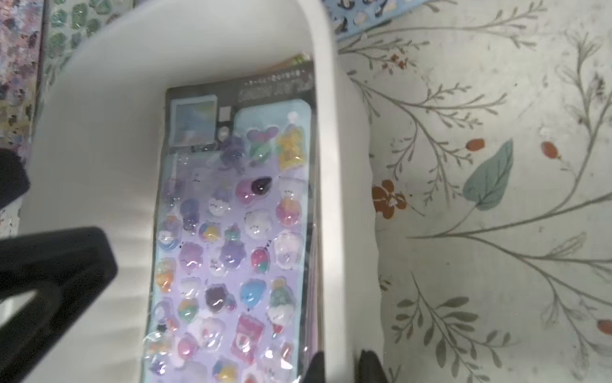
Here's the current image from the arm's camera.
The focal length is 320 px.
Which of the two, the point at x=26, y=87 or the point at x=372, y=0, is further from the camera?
point at x=26, y=87
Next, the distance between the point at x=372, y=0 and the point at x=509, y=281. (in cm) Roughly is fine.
15
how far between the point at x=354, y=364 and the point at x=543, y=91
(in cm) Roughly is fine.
14
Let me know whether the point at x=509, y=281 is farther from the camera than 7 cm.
yep
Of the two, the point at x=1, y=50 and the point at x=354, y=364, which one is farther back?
point at x=1, y=50
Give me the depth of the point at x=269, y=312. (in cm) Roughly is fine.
13
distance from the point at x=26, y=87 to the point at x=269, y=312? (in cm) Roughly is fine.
30
